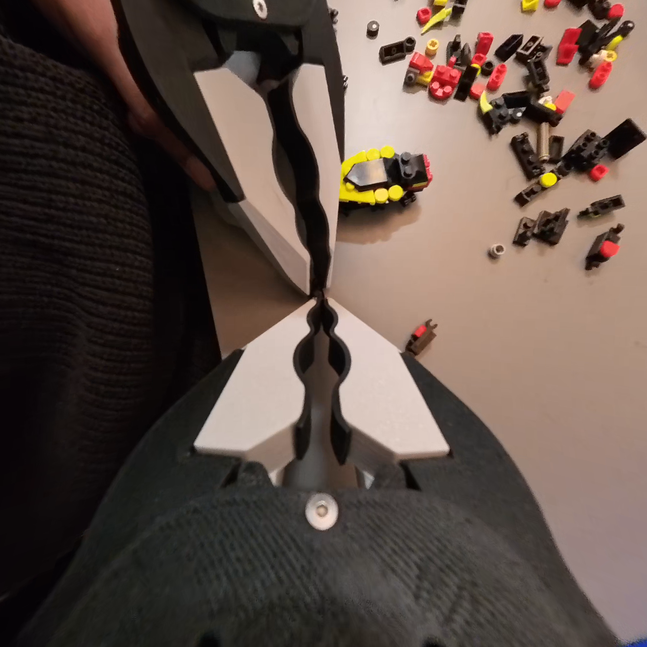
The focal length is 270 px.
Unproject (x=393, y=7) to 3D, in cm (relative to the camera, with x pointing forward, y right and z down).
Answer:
(18.4, 4.8, -21.4)

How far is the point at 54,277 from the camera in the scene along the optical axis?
11.6 cm

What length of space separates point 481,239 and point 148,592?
0.656 feet

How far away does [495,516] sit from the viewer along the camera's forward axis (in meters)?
0.053

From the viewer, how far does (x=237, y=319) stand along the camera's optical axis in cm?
16.9

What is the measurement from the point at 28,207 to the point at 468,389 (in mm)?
224

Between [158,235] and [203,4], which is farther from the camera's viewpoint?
[158,235]

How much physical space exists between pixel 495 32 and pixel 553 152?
0.298 feet

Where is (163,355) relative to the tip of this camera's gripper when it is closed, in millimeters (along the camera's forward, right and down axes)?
(6, -93, 33)

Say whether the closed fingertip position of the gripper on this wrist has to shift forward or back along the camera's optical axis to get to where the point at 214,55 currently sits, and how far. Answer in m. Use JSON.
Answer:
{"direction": "back", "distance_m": 0.060}

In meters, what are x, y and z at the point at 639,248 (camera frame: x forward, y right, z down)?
(0.163, 0.189, -0.045)

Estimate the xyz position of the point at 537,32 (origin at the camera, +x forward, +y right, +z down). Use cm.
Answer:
(17.8, 14.1, -19.1)

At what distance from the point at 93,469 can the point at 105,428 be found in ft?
0.077

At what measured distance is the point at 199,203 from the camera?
17.7 centimetres

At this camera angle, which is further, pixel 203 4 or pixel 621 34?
pixel 621 34

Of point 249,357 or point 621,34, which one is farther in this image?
point 621,34

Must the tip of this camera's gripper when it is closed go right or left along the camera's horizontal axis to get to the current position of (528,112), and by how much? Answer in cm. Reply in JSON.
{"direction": "right", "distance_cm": 12.9}

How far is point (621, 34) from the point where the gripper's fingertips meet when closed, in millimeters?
249

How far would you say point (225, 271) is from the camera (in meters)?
0.173

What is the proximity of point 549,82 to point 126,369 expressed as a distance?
304 mm

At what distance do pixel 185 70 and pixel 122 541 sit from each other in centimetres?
12.8

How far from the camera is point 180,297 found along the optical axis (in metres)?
0.171

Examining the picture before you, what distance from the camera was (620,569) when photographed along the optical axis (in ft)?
0.482

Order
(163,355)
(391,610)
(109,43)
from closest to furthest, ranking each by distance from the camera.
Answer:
(391,610)
(109,43)
(163,355)

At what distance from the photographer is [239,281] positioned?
0.563 ft

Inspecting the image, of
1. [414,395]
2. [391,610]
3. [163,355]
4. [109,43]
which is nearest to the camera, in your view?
[391,610]

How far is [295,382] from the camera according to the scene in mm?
82
